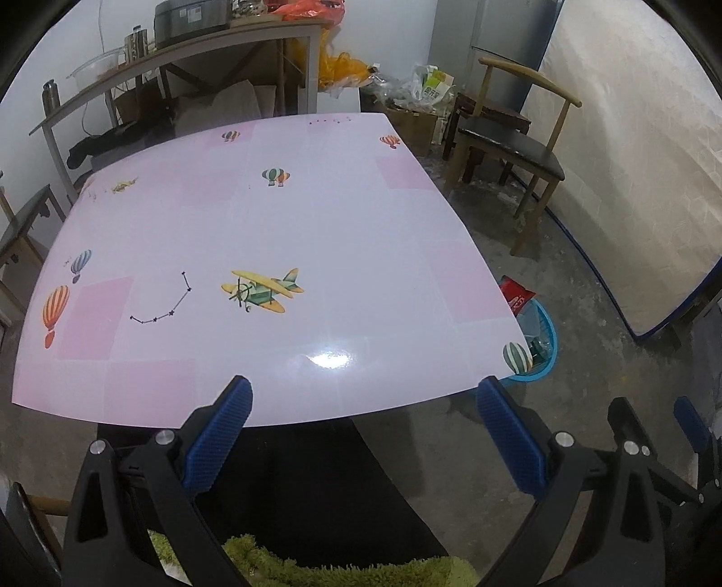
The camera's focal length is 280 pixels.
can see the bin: true
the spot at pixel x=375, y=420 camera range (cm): 60
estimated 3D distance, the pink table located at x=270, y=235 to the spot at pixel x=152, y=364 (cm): 16
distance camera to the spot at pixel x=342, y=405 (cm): 17
